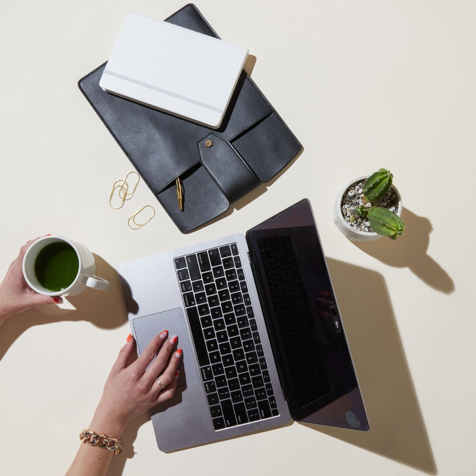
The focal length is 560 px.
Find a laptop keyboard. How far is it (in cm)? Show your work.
Pixel: (225, 337)
Opposite edges: (205, 250), (246, 422)
Span in the image = √((246 − 205)² + (422 − 250)²) = 177 px
Real span ≈ 27.2 cm
Depth = focal length × real span ÷ span in the image = 560 × 27.2 ÷ 177 = 86.1 cm
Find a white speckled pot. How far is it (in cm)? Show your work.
Pixel: (347, 226)
Opposite edges: (339, 230), (394, 186)
Span in the image = √((394 − 339)² + (230 − 186)²) = 70 px
Real span ≈ 10.4 cm
Depth = focal length × real span ÷ span in the image = 560 × 10.4 ÷ 70 = 83.2 cm
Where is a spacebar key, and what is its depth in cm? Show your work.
Pixel: (197, 336)
Opposite edges: (191, 307), (204, 364)
Span in the image = √((204 − 191)² + (364 − 307)²) = 58 px
Real span ≈ 9.0 cm
Depth = focal length × real span ÷ span in the image = 560 × 9.0 ÷ 58 = 86.9 cm
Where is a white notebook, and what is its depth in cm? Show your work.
Pixel: (173, 69)
Opposite edges: (112, 53), (234, 86)
Span in the image = √((234 − 112)² + (86 − 53)²) = 126 px
Real span ≈ 19.3 cm
Depth = focal length × real span ÷ span in the image = 560 × 19.3 ÷ 126 = 85.8 cm
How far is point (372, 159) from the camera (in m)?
0.897
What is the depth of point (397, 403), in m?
0.881
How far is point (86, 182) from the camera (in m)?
0.889
